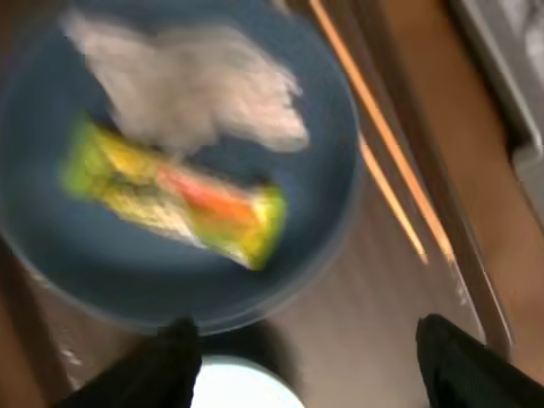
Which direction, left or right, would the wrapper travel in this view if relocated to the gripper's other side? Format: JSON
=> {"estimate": "right"}
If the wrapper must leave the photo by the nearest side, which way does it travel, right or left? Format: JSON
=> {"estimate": "left"}
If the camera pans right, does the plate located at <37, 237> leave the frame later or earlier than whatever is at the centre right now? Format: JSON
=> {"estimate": "earlier"}
